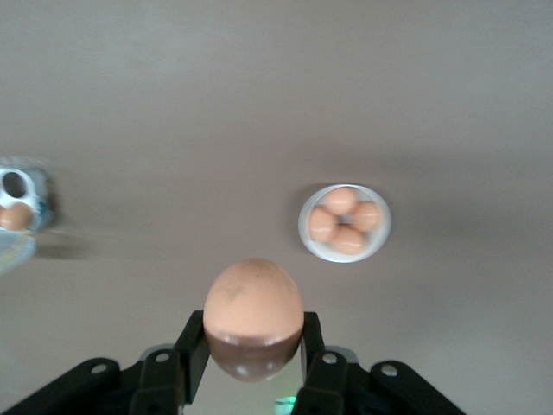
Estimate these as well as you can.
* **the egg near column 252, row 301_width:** 1.7 inches
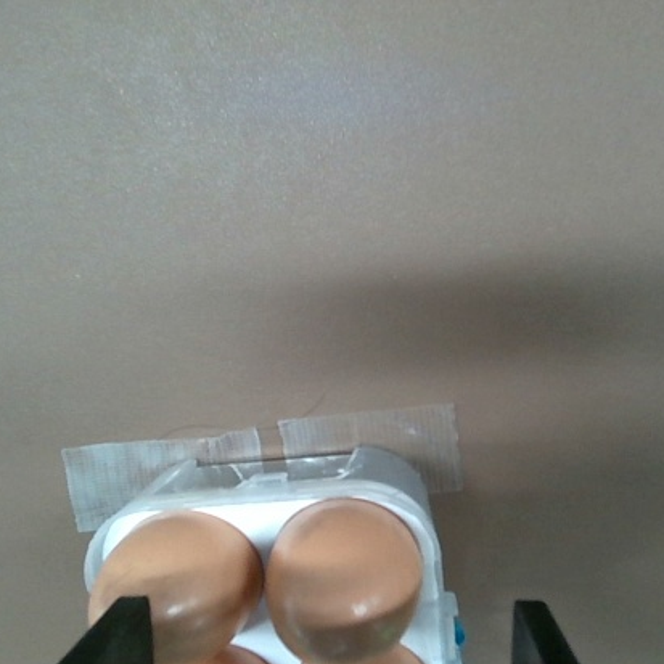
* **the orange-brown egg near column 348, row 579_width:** 1.6 inches
